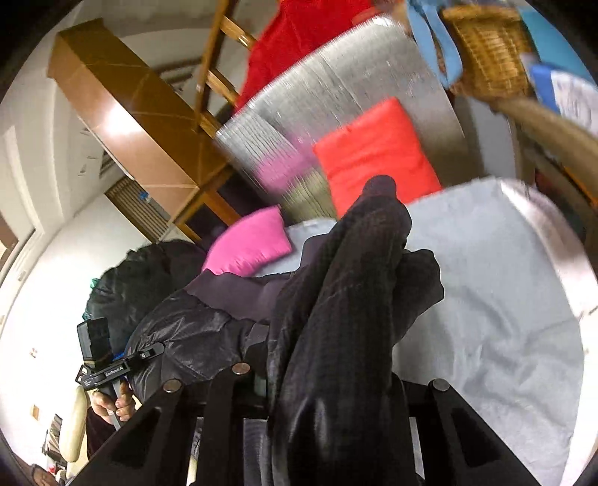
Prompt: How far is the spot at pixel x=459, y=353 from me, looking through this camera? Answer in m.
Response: 0.292 m

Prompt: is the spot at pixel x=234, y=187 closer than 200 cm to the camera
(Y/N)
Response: Y

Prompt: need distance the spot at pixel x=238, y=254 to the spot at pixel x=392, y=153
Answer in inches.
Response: 24.4 in

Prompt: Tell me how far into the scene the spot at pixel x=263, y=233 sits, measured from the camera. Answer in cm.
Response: 76.6 cm

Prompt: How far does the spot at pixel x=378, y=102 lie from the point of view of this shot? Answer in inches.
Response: 25.6 in

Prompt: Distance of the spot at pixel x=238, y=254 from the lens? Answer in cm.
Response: 74.6 cm

